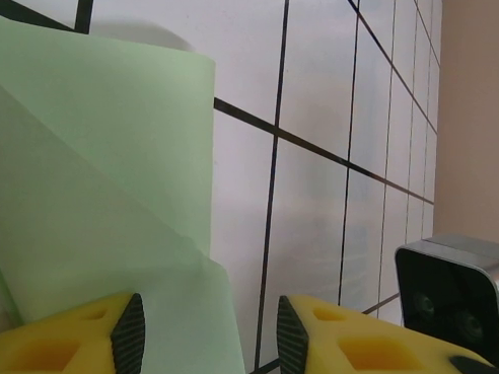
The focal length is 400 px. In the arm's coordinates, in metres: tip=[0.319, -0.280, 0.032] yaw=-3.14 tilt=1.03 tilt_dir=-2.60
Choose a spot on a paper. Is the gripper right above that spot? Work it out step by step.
Paper: pixel (65, 143)
Where the gripper would land: (142, 294)
Offset right in the picture ≈ -0.023 m
Offset up in the picture ≈ 0.040 m
Picture right, in the arm's axes = (cos(yaw), sin(yaw)) = (cos(-3.14), sin(-3.14)) = (-1.000, -0.002)
Picture up, in the arm's axes = (-sin(yaw), cos(yaw)) = (0.002, -1.000)
Move = offset right × picture right + offset up × picture up = -0.023 × (-1.000, -0.002) + 0.040 × (0.002, -1.000) = (0.023, -0.040) m
Target = tip + move = (0.319, -0.280) + (0.023, -0.040) = (0.342, -0.320) m
Length of the move = √(0.023² + (-0.040)²) = 0.046 m
Lined up (within 0.02 m)? 0.046 ≥ 0.02, so no
